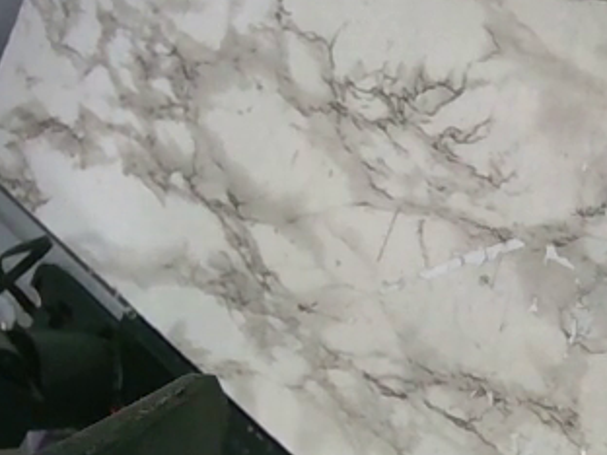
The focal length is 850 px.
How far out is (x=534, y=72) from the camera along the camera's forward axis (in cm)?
40.8

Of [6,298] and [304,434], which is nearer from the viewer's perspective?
[304,434]

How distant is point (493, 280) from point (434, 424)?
81mm

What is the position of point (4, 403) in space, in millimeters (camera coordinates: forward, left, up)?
(493, 155, -95)

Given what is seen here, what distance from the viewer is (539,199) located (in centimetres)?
39.8

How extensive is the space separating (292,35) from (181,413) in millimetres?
409

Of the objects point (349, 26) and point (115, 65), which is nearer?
point (349, 26)

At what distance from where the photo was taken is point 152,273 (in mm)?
579

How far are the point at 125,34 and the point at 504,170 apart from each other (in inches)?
12.50

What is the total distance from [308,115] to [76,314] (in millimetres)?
228

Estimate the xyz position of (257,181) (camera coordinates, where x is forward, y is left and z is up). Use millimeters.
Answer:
(526, 24, 27)

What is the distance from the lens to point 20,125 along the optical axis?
694mm

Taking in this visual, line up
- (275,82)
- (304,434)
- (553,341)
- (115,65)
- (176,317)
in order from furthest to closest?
(115,65), (176,317), (275,82), (304,434), (553,341)

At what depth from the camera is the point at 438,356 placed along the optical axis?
1.398ft

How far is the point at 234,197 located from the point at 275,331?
0.089 m

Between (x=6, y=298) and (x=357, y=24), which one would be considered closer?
(x=357, y=24)

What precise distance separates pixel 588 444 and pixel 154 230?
32.3 centimetres

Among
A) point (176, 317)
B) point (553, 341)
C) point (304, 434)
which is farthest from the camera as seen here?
point (176, 317)

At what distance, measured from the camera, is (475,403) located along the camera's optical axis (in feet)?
1.341

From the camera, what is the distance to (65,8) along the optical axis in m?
0.672

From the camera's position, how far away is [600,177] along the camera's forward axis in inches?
14.88

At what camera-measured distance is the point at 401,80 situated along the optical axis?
0.462 m

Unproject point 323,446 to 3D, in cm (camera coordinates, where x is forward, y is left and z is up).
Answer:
(47.0, -1.2, -12.1)
